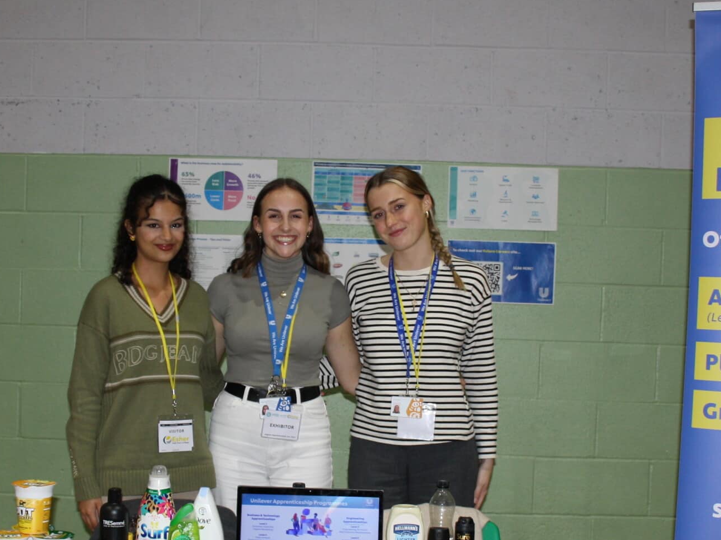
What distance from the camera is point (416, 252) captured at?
115 inches

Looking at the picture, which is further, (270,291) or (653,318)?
(653,318)

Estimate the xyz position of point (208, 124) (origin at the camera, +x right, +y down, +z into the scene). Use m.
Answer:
(-0.63, -0.60, 3.79)

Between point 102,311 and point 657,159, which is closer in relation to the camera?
point 102,311

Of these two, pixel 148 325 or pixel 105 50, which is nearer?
pixel 148 325

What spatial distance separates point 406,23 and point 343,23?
0.26 meters

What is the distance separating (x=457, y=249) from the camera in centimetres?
375

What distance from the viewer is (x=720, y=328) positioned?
7.95ft

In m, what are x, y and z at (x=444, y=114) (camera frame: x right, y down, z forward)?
(0.34, -0.63, 3.83)

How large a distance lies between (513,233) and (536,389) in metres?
0.65

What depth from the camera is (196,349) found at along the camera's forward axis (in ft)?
9.06

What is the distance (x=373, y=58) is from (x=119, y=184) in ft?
3.83

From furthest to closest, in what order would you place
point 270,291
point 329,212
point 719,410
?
point 329,212, point 270,291, point 719,410

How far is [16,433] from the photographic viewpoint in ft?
12.2

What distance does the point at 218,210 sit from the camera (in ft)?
12.4

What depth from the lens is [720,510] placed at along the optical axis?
240cm

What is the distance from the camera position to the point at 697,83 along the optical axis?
253 centimetres

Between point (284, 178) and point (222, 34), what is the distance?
1.02m

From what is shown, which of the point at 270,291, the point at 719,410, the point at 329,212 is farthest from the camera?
the point at 329,212

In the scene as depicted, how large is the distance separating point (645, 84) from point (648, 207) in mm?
506

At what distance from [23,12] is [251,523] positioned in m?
2.65

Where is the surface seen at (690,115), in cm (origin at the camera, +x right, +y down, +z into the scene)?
(135, -63, 388)

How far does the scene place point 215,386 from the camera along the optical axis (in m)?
2.99
